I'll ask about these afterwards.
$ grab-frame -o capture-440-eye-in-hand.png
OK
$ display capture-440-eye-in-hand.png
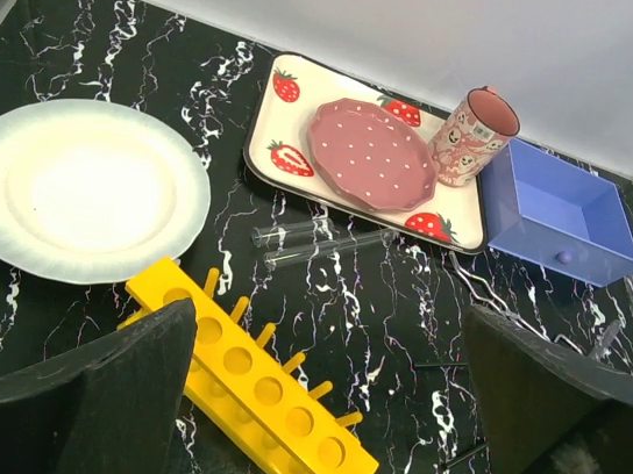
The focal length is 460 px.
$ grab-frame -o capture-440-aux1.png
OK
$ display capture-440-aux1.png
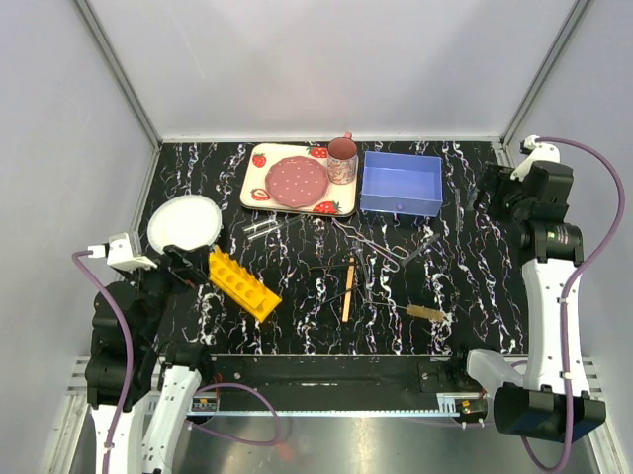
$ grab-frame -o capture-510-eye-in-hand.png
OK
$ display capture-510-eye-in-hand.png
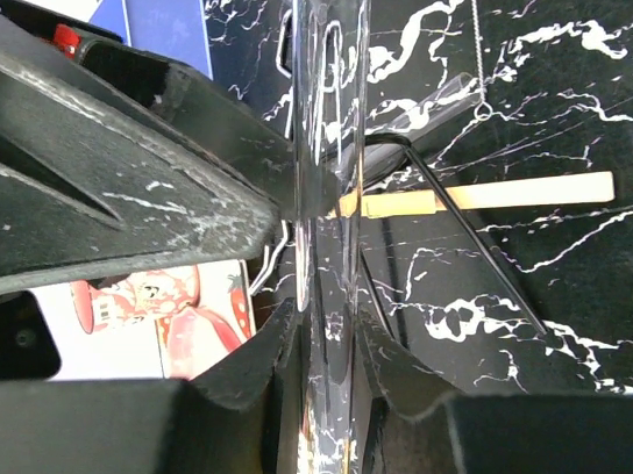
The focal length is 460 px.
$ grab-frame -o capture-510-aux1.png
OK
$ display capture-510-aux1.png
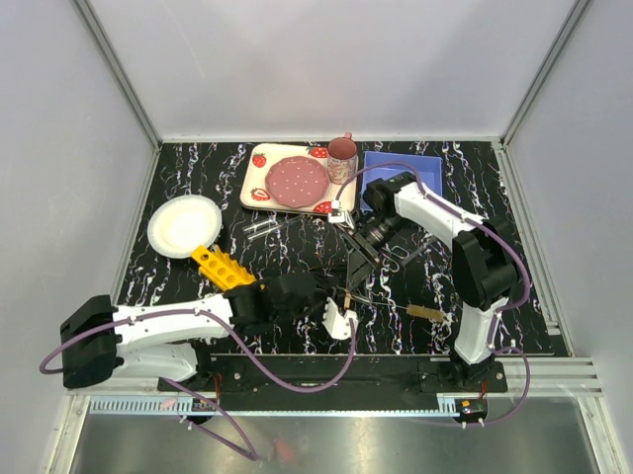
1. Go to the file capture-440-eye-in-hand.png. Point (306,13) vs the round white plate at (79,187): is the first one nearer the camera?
nope
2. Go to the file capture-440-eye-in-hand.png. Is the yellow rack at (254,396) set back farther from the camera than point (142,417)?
yep
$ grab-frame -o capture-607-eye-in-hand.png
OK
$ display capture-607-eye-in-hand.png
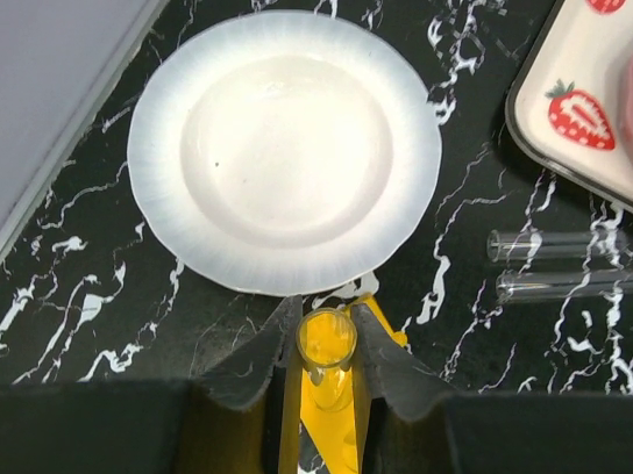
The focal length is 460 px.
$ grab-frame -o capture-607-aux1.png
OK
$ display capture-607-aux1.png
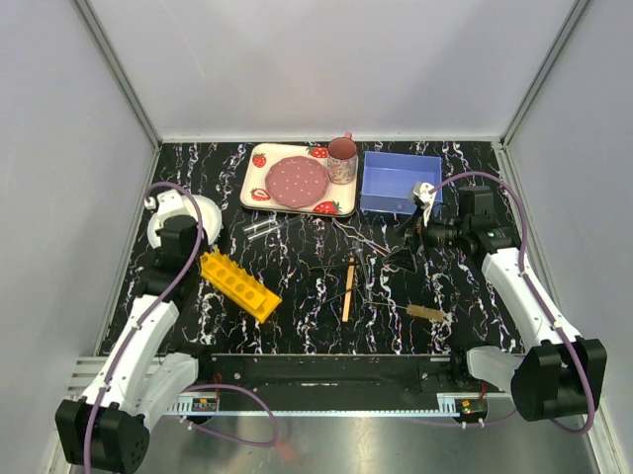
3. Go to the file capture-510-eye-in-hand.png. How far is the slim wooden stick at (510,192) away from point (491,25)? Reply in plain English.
It comes to 86 mm.
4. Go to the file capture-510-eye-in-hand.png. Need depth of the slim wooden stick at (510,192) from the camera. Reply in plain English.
Its depth is about 224 mm.
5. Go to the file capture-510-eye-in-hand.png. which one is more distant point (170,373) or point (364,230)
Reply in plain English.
Point (170,373) lies farther out.
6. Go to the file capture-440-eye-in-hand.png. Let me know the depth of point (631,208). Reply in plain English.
Around 861 mm.
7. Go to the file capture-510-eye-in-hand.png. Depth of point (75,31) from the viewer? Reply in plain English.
Looks like 136 mm.
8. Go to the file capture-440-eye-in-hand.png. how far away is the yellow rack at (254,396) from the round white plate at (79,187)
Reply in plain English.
Looks like 277 mm.
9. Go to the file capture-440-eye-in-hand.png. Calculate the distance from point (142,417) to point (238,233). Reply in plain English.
My estimate is 400 mm.
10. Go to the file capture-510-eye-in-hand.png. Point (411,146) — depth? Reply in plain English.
Estimated at 257 mm.
